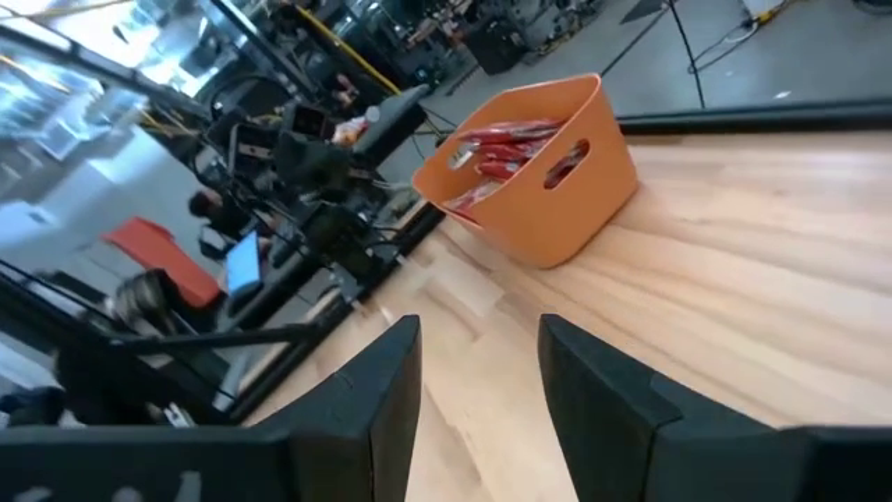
Give an estimate of the distance between the bin at pixel (558,188) and the bags at pixel (502,144). Report lengths in centimeters.
11 centimetres
To pick up the bin, how wide is it across (centimeters)?
17 centimetres
What's the camera's distance to the bin (centimeters)?
42 centimetres
